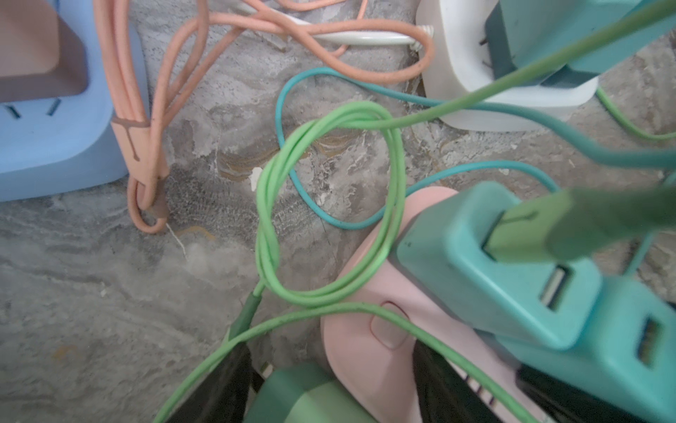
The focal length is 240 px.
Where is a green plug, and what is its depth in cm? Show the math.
Pixel: (557, 219)
Edge pixels: (571, 188), (590, 254)
Size in pixels = sqrt((590 - 571)**2 + (254 - 188)**2) = 69 px
Actual size ~ 1.4 cm
Distance = focal length * actual size / size in pixels = 240 * 1.4 / 69 = 4.9 cm
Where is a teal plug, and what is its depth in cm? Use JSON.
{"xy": [529, 303], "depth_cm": 5.9}
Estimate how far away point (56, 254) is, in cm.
11.3
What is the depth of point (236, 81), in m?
0.14
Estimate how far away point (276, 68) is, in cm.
14.4
